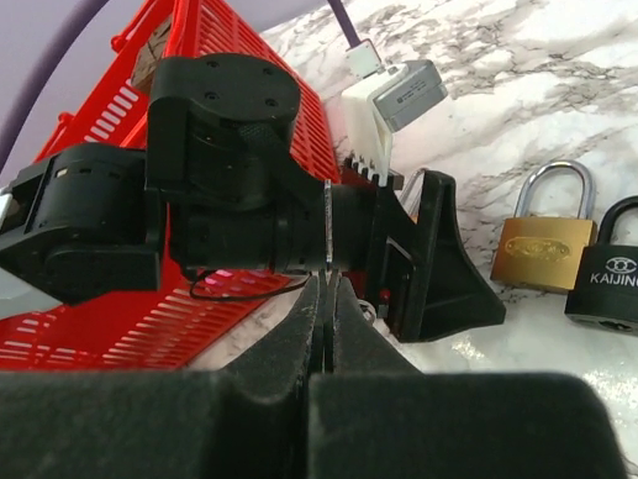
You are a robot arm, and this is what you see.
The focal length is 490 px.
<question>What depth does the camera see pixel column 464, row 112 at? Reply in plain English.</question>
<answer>Measured from the camera, pixel column 464, row 112 is 18.1in away.</answer>
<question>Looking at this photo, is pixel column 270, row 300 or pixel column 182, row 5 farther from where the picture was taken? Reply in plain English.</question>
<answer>As for pixel column 270, row 300 and pixel column 182, row 5, the farther away is pixel column 270, row 300.</answer>
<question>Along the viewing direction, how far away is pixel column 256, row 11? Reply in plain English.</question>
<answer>Pixel column 256, row 11 sits 36.1in from the camera.</answer>
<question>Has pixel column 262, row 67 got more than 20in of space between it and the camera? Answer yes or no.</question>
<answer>No</answer>
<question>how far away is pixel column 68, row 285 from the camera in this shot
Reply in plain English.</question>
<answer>The estimated depth of pixel column 68, row 285 from the camera is 10.4in.</answer>
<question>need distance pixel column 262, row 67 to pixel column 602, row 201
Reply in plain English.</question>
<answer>The vector from pixel column 262, row 67 to pixel column 602, row 201 has a length of 9.8in.</answer>
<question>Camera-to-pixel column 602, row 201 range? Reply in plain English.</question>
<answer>The picture puts pixel column 602, row 201 at a depth of 12.8in.</answer>
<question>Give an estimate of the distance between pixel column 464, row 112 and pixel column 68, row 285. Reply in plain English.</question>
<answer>The distance separating pixel column 464, row 112 and pixel column 68, row 285 is roughly 14.4in.</answer>
